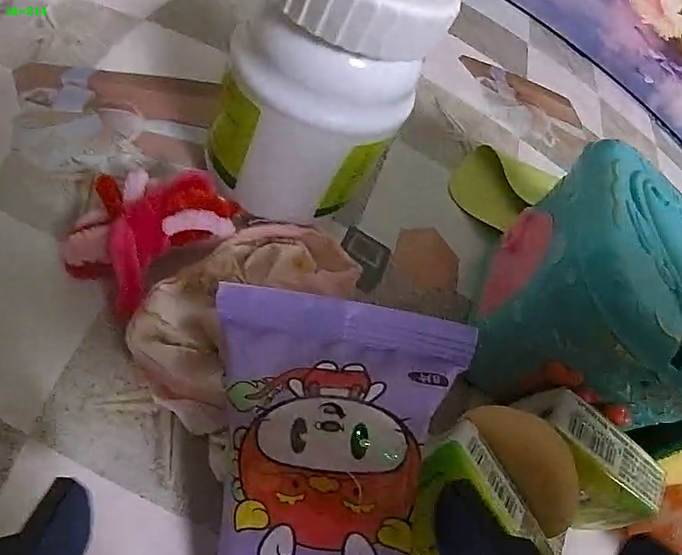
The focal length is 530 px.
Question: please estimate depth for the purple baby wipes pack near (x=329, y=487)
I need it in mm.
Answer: 107

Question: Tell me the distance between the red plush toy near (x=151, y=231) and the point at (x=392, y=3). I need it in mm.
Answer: 94

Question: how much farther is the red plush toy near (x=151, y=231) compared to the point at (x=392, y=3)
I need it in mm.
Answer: 38

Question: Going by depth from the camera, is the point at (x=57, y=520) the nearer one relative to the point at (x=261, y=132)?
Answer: yes

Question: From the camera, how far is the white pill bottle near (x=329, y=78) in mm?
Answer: 130

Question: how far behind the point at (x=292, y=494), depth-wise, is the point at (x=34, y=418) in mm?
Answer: 22

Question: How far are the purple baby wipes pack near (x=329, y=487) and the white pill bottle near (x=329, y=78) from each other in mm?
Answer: 100

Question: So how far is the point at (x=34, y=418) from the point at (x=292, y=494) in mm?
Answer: 83

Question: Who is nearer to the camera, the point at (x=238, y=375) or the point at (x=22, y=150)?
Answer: point at (x=238, y=375)

